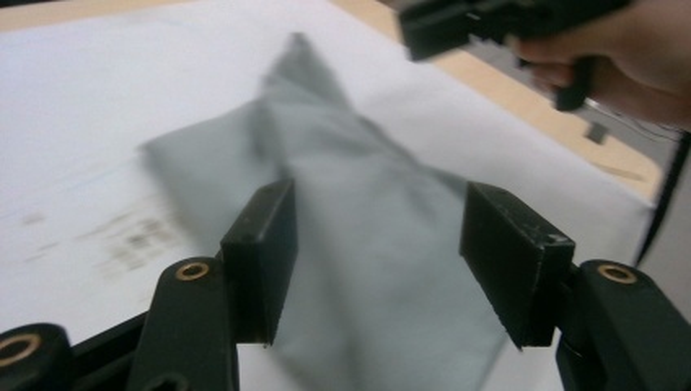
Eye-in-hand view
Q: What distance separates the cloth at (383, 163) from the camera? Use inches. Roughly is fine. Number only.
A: 11
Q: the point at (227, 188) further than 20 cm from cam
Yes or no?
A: yes
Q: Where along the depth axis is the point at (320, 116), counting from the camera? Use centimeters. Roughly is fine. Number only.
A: 30
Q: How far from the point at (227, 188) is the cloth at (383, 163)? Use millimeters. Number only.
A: 120
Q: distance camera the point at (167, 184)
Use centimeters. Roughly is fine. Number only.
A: 24
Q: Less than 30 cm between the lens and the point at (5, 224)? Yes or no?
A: yes
